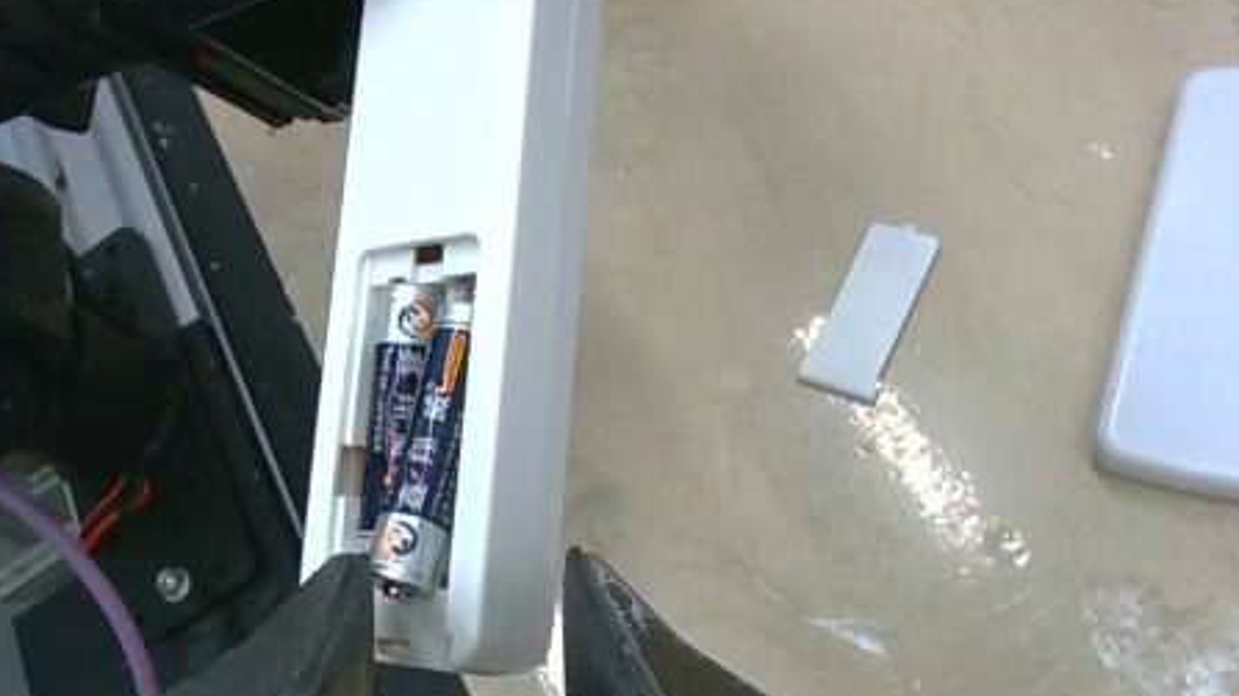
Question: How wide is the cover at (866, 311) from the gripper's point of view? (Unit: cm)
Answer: 2.3 centimeters

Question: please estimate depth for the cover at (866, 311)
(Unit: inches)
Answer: 14.3 inches

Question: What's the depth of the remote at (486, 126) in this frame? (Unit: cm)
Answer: 15.7 centimeters

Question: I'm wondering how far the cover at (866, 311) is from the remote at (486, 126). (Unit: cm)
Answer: 24.3 centimeters

